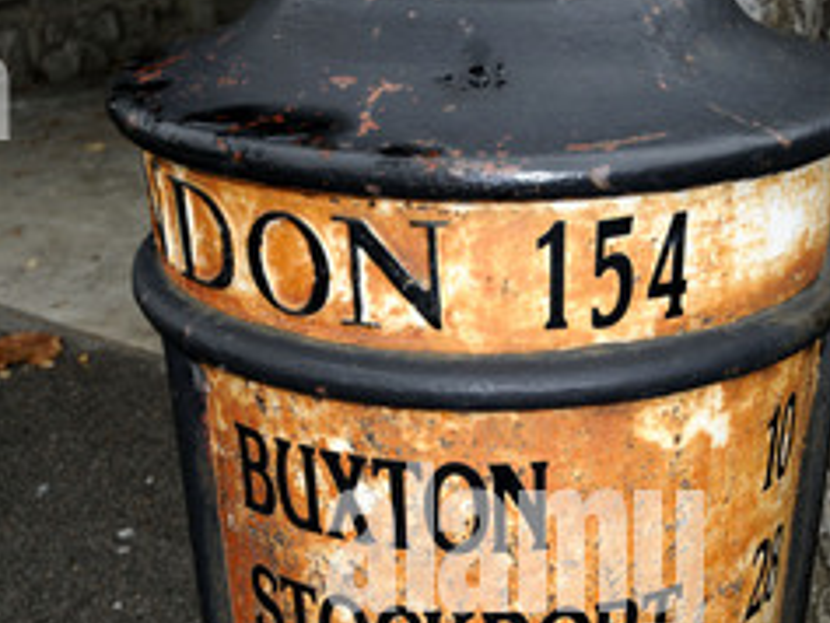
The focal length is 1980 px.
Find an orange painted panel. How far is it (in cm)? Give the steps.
Pixel: (492, 257)
Opposite edges: (162, 257), (821, 257)
Apparent size = 821 - 162 = 659 px
True size ≈ 34.8 cm
Distance = focal length × true size / apparent size = 1980 × 34.8 / 659 = 104.6 cm
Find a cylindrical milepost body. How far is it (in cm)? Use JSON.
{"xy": [502, 435], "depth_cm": 106.8}
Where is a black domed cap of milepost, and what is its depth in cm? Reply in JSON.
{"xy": [495, 57], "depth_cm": 104.4}
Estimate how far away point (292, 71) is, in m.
1.07
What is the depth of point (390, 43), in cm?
106.0
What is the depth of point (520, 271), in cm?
102.9
